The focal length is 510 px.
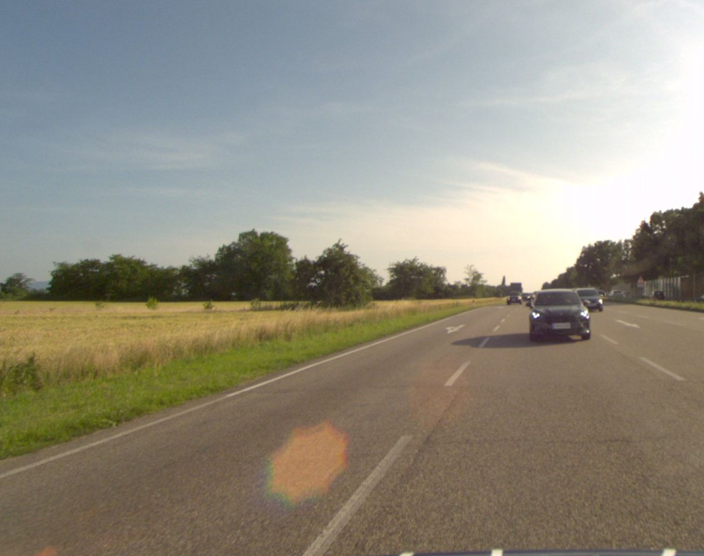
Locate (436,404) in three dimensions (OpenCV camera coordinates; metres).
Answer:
(1.29, 1.90, 7.55)

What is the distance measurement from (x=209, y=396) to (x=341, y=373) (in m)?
2.88

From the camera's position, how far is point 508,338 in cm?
1594

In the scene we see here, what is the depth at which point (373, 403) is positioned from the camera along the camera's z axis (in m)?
8.11

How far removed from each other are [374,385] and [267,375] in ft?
9.58

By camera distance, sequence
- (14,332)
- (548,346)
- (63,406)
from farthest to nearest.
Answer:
(14,332) → (548,346) → (63,406)

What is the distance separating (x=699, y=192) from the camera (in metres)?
56.5

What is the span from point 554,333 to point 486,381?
858 cm

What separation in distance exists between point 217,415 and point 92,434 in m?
1.47

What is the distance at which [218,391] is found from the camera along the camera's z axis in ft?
32.4

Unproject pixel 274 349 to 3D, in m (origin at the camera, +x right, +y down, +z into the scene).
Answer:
(-2.05, 2.15, 16.53)

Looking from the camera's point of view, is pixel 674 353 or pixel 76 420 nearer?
pixel 76 420

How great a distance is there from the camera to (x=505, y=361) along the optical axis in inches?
434

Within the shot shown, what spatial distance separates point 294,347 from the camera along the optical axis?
15.8 metres

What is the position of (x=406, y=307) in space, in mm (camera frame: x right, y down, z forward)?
(3888, 1939, 34349)

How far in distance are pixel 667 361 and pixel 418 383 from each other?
517cm

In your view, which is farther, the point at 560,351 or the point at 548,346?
the point at 548,346

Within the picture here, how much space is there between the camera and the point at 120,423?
26.0 feet

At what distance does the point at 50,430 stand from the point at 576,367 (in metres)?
8.32

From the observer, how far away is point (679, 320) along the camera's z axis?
59.6 ft

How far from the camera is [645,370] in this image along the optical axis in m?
8.52

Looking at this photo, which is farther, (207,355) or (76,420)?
(207,355)

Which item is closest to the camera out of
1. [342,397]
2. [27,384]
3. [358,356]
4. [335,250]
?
[342,397]
